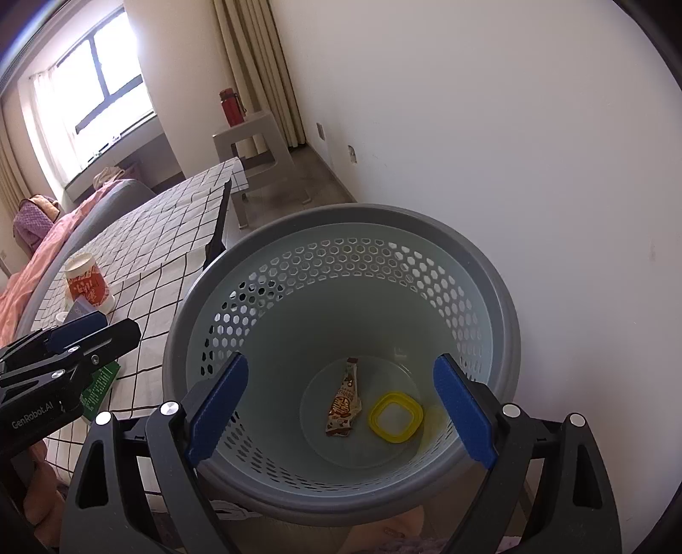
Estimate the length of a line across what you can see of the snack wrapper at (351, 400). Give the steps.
Actual span ≈ 4.0 cm
Edges: (335, 394), (361, 404)
Apparent span = √((361 − 335)² + (404 − 394)²) = 28 px
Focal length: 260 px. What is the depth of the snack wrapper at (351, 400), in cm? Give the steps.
Depth = focal length × actual span / apparent span = 260 × 4.0 / 28 = 37.1 cm
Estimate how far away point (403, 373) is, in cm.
37.3
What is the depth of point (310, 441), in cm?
33.3
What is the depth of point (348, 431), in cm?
32.7
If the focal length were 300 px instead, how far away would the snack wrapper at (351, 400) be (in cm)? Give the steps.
Depth = focal length × actual span / apparent span = 300 × 4.0 / 28 = 42.9 cm
